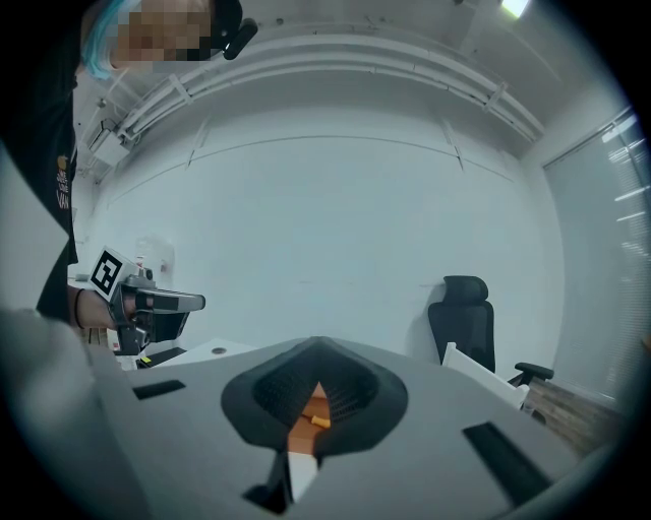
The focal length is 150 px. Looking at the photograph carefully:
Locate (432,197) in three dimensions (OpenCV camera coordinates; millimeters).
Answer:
(764, -442, 896)

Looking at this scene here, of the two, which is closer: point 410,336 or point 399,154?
point 410,336

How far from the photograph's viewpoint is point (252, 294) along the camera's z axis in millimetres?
914

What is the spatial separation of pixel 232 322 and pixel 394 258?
1.12 metres

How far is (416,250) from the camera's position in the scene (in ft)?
2.86

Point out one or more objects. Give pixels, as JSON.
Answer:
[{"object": "screwdriver handle", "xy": [318, 418]}]

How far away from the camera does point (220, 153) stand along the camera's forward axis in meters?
1.05

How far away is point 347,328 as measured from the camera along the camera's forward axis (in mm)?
851

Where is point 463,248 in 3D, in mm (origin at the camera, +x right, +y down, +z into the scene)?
(966, -85, 843)

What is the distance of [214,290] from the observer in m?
0.94

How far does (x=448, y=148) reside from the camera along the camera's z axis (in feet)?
3.05

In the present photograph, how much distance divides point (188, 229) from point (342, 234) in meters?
1.22

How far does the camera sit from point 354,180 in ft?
3.10

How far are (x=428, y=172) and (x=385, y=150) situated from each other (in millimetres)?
364

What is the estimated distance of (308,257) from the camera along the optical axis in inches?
36.01

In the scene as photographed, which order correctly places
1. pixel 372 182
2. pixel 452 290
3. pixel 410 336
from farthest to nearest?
pixel 372 182
pixel 410 336
pixel 452 290

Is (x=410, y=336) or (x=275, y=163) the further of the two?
(x=275, y=163)

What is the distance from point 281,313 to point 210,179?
123.5 cm
